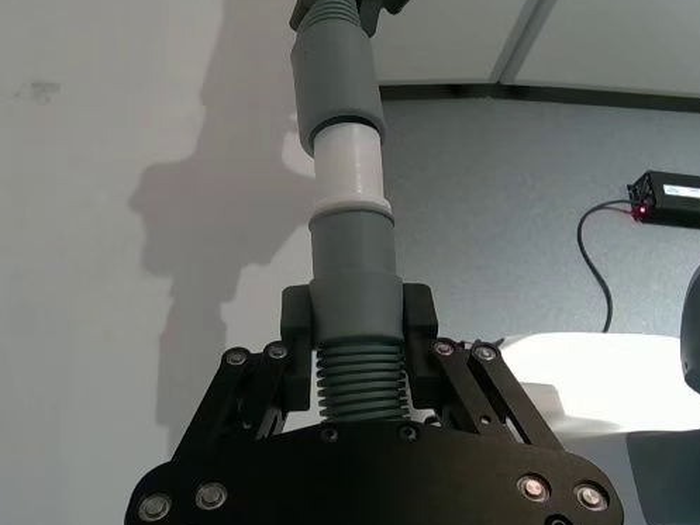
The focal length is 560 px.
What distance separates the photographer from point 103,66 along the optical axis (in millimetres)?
360

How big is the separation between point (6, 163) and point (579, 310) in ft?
2.606

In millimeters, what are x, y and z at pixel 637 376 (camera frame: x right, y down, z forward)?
(308, 122, 602)

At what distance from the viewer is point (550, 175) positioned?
1.009 m

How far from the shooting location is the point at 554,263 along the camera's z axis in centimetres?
90.0

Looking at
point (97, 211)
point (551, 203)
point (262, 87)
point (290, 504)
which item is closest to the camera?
point (290, 504)

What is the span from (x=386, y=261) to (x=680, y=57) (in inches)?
43.61

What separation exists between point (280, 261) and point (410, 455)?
8.14 inches

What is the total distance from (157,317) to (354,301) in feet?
0.504

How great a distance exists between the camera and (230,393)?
144 mm

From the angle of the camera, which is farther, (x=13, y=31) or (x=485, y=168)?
(x=485, y=168)

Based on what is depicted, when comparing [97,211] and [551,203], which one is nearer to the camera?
[97,211]

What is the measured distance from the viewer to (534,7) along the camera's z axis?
0.915 meters

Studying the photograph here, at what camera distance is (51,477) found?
0.752ft

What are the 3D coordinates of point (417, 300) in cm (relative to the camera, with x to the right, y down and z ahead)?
(2.0, 1.1, 16.9)

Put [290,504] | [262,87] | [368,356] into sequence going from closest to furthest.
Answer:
[290,504] → [368,356] → [262,87]

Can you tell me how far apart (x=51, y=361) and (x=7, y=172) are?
0.118 meters

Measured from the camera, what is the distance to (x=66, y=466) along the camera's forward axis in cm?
23.3

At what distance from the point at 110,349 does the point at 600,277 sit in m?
0.824

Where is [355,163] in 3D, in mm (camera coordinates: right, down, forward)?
(2, -33, 183)

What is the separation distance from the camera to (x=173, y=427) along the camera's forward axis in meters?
0.253

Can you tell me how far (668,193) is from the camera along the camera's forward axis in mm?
994

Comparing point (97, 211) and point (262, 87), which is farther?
point (262, 87)
